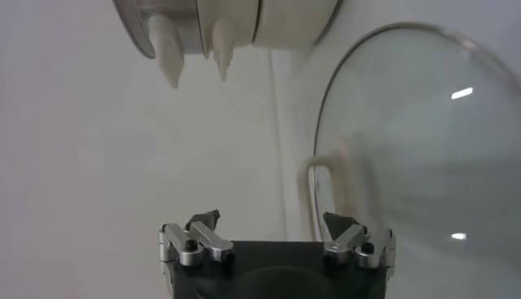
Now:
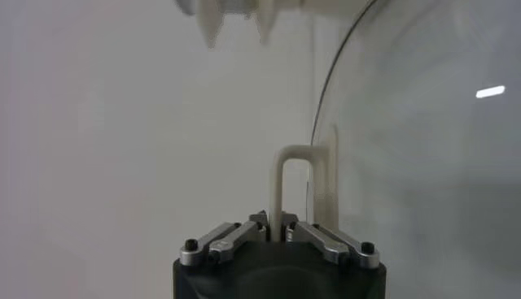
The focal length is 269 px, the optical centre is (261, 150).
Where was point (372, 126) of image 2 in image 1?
[324, 142]
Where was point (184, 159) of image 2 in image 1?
[158, 185]
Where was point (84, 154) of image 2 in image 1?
[55, 192]
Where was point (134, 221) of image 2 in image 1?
[114, 252]
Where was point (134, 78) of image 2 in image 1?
[101, 111]
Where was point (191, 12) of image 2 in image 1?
[152, 56]
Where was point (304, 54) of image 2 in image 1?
[263, 75]
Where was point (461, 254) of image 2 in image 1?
[396, 246]
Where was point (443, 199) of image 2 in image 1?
[380, 202]
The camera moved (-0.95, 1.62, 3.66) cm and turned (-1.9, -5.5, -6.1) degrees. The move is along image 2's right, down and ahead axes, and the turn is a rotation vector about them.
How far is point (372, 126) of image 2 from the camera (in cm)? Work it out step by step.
Match in image 1: (324, 142)
Lens distortion: small
With the camera's turn undone = (324, 142) rotated by (1.9, 5.5, 6.1) degrees = (353, 141)
Parallax in x = 353 - 372 = -19 px
Pixels from centre = 353 - 261 = 92 px
Depth = (focal length * move right - pixels from centre * move ahead) / parallax = (269 * (-0.95) - 92 * 3.66) / (-19) = (-255.55 - 336.72) / (-19) = -592.27 / (-19) = 31.2 cm
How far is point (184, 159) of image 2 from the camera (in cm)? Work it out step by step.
Match in image 1: (158, 185)
Lens distortion: small
With the camera's turn undone = (158, 185) rotated by (1.9, 5.5, 6.1) degrees = (184, 166)
Parallax in y = 166 - 159 = 7 px, too small to triangulate
Estimated depth ≈ 55.4 cm
